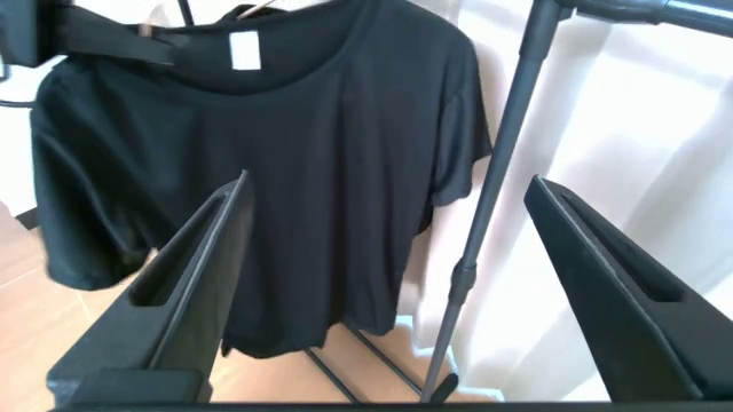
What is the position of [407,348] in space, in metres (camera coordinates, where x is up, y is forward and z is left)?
(-0.486, 1.262, -0.149)

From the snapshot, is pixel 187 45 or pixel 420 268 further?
pixel 420 268

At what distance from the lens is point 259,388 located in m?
1.17

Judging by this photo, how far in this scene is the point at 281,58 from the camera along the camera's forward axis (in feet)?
1.14

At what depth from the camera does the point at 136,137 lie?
34.2 cm

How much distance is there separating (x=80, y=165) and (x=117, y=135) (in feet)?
0.13

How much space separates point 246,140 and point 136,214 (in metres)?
0.13

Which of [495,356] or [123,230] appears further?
[495,356]

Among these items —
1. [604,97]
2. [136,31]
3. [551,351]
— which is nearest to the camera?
[136,31]

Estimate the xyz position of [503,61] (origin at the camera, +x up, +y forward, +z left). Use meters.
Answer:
(0.214, 0.535, -0.205)

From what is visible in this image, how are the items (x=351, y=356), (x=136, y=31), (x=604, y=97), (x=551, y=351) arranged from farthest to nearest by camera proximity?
(x=351, y=356), (x=551, y=351), (x=604, y=97), (x=136, y=31)

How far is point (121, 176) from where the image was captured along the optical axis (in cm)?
34.8

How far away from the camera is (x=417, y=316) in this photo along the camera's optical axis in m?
1.16

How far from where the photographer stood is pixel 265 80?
35.6 cm

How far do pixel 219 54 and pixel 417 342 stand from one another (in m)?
1.13

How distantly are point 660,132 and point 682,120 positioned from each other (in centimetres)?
2.6

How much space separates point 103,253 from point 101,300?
118.6 centimetres

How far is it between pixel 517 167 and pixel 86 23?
0.59m

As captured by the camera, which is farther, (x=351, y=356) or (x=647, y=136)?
(x=351, y=356)

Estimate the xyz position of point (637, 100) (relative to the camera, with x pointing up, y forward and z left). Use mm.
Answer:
(132, 446, -337)

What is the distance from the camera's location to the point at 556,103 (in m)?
0.51

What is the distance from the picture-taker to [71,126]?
0.32 meters

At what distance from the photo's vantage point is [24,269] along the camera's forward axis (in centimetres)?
138.8
